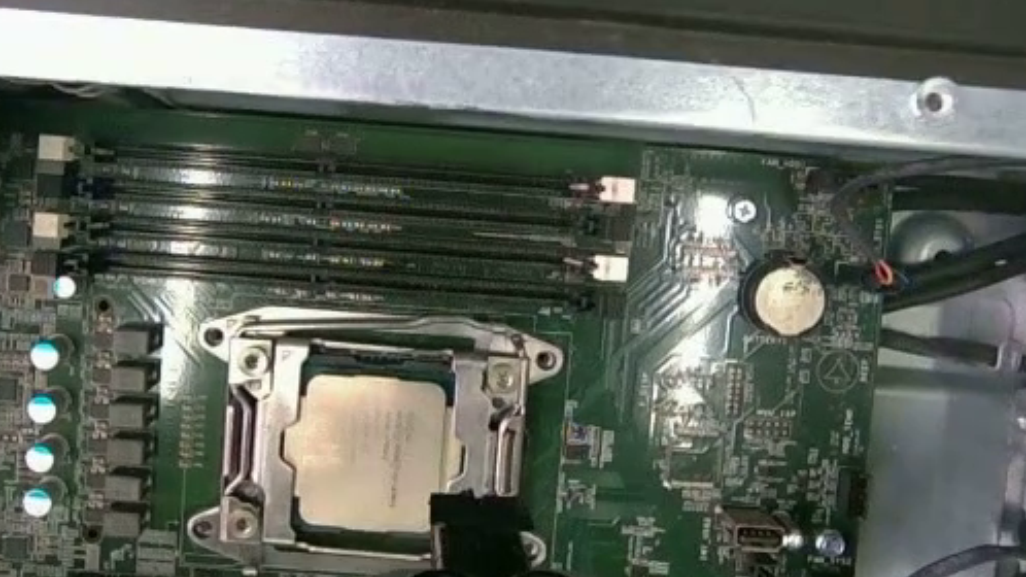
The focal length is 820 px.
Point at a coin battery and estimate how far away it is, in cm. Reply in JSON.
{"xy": [781, 297], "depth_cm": 23.2}
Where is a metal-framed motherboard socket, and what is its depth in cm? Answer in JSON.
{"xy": [248, 425], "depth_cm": 23.2}
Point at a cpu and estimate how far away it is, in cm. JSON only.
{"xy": [371, 444], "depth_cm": 22.9}
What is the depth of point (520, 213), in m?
0.233
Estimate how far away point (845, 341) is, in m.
0.239
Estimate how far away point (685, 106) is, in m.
0.084
